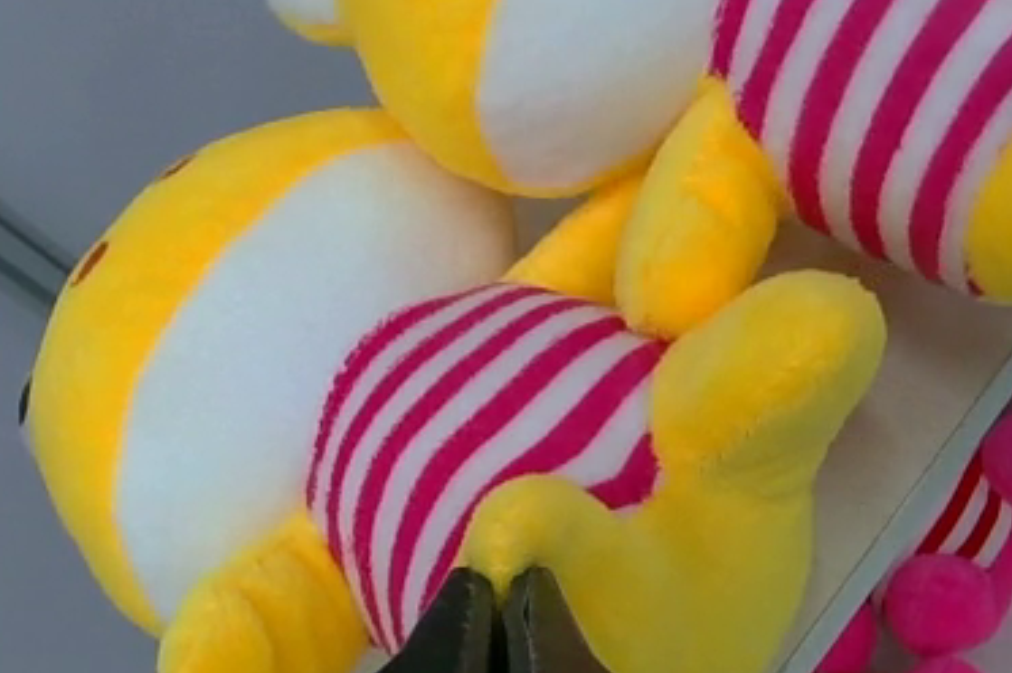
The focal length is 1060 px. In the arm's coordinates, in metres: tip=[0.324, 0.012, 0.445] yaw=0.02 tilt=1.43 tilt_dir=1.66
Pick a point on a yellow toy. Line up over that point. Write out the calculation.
Yellow toy: pixel (307, 397)
Spot straight below the gripper: (537, 627)
Offset right in the picture: about -0.048 m
Offset up in the picture: about 0.056 m
Picture right, in the arm's axes = (cos(yaw), sin(yaw)) = (cos(0.02), sin(0.02)) = (1.000, 0.020)
Picture up, in the arm's axes = (-sin(yaw), cos(yaw)) = (-0.020, 1.000)
Move = offset right * picture right + offset up * picture up = -0.048 * (1.000, 0.020) + 0.056 * (-0.020, 1.000) = (-0.049, 0.055) m
Target = tip + move = (0.324, 0.012) + (-0.049, 0.055) = (0.275, 0.067) m
Distance to move = sqrt((-0.049)^2 + 0.055^2) = 0.074 m
Already lined up (within 0.02 m)? 0.074 >= 0.02, so no
